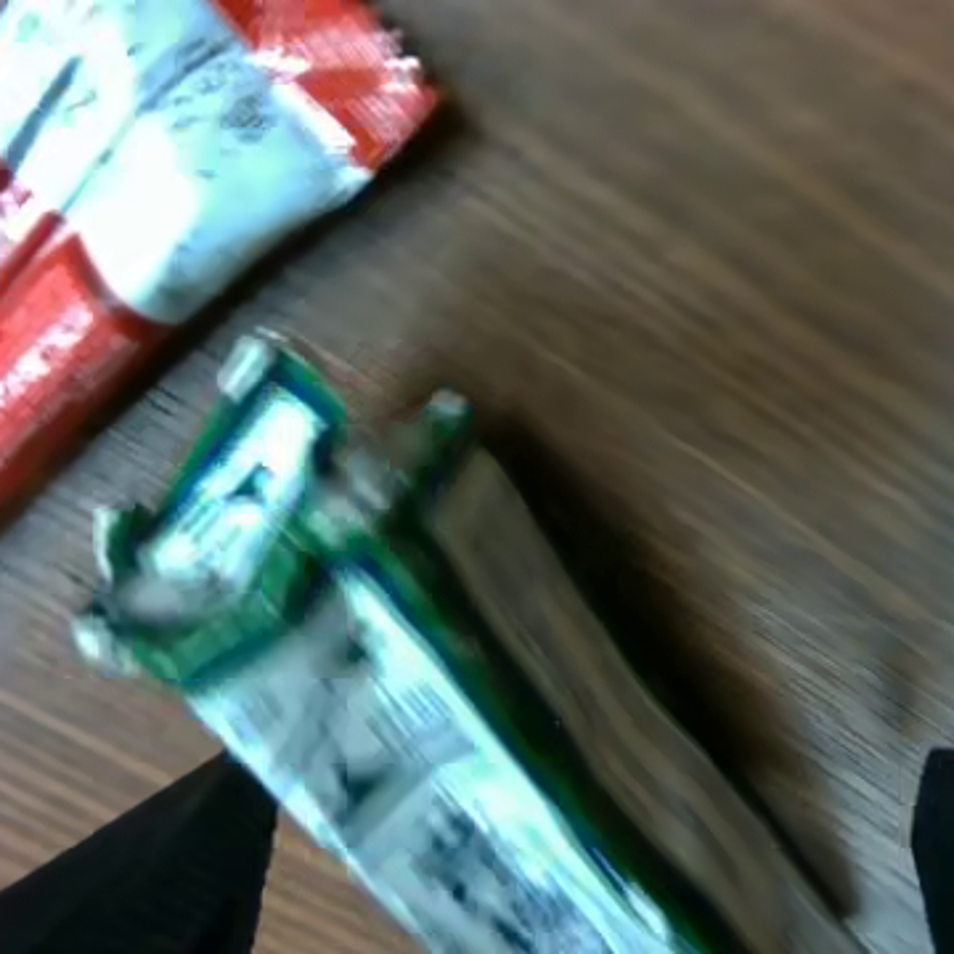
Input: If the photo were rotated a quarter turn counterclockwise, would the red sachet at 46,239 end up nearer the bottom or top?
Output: bottom
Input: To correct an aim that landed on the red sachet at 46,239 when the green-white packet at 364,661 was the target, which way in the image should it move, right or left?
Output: right
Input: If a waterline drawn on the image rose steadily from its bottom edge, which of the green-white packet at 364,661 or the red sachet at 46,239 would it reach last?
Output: the red sachet
